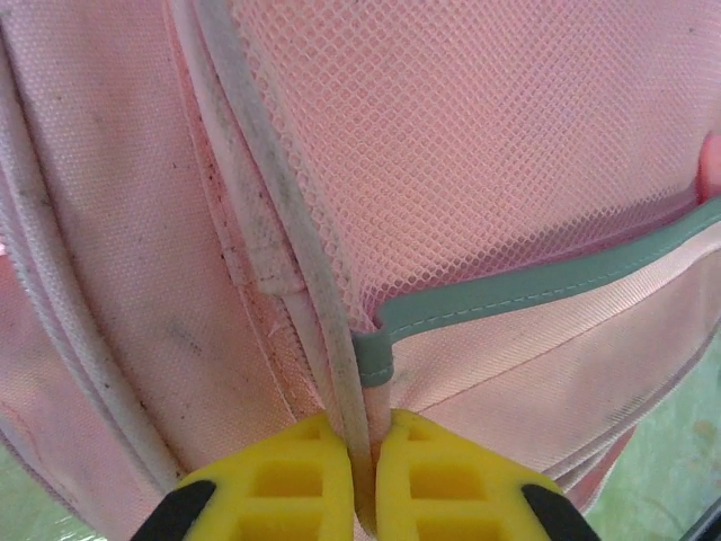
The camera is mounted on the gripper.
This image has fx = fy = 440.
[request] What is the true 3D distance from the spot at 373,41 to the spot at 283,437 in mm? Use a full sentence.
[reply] A string stretched from the spot at 373,41 to the spot at 283,437 would measure 77 mm.
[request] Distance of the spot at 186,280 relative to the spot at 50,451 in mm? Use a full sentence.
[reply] The segment joining the spot at 50,451 and the spot at 186,280 has a length of 66 mm.
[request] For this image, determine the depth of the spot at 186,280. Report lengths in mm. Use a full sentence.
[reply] The image puts the spot at 186,280 at a depth of 87 mm.
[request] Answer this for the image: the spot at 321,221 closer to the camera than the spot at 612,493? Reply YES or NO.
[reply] YES
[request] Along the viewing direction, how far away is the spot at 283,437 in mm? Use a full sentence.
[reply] The image puts the spot at 283,437 at a depth of 78 mm.
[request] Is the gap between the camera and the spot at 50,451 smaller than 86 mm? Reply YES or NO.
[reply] NO
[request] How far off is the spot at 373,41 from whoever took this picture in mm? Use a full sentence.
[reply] Measured from the camera, the spot at 373,41 is 87 mm away.
